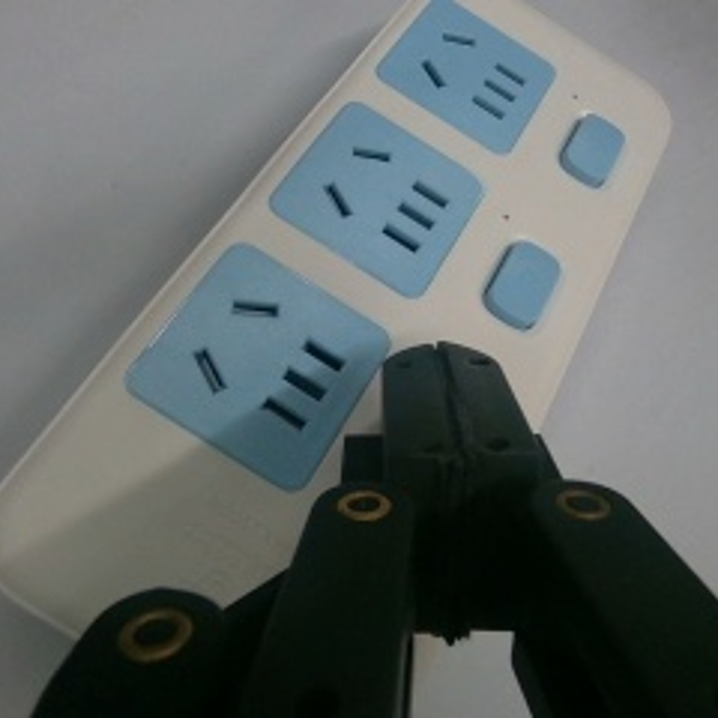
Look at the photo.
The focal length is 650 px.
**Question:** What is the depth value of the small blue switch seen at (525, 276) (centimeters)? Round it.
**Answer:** 13 cm

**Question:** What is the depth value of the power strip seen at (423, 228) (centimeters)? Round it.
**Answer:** 13 cm

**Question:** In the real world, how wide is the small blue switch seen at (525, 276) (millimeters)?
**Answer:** 11 mm

